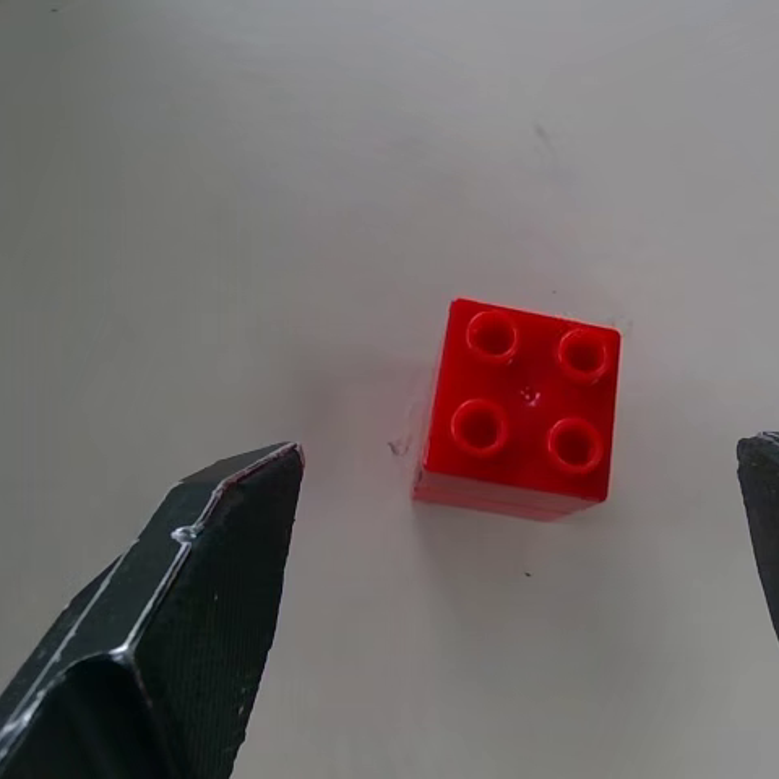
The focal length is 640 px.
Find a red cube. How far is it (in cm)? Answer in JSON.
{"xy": [526, 390], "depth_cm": 10.9}
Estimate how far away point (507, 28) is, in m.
0.180
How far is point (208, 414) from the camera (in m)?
0.130
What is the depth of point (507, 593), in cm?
12.9
